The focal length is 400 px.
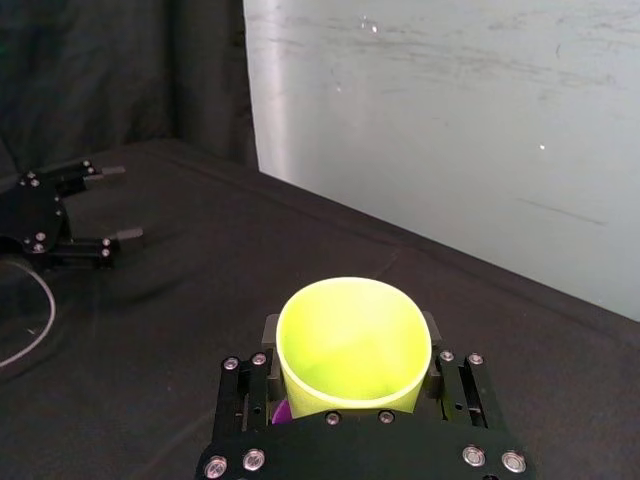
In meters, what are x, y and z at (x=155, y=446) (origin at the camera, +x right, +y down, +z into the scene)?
(-0.110, 0.131, 0.254)

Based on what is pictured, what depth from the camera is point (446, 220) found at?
2.446 ft

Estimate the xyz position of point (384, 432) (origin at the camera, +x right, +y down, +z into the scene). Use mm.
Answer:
(18, 56, 119)

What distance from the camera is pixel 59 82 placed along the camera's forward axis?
2.063 ft

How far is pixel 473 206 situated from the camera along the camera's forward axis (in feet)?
2.27

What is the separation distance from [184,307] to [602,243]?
22.70 inches

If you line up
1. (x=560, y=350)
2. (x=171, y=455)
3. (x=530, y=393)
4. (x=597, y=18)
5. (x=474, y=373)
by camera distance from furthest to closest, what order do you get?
(x=597, y=18)
(x=560, y=350)
(x=530, y=393)
(x=171, y=455)
(x=474, y=373)

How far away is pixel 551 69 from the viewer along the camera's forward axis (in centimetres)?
52.3

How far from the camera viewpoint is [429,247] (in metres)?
0.43

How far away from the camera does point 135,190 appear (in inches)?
22.79

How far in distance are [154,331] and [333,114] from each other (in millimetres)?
630

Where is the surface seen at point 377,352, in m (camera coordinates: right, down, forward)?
(0.025, 0.050, 0.185)

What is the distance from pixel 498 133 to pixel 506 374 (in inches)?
17.18

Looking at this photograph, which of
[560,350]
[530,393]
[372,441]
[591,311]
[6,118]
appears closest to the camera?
[372,441]

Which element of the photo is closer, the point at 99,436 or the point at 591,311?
the point at 99,436

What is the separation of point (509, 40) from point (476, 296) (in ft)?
1.30

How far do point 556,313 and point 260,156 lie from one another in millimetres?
888

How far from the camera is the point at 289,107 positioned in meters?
0.92

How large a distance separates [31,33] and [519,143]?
29.52 inches

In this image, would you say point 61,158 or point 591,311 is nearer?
point 591,311

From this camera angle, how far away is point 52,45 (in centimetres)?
60.5

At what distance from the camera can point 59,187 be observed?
322 millimetres

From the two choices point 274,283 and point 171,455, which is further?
point 274,283
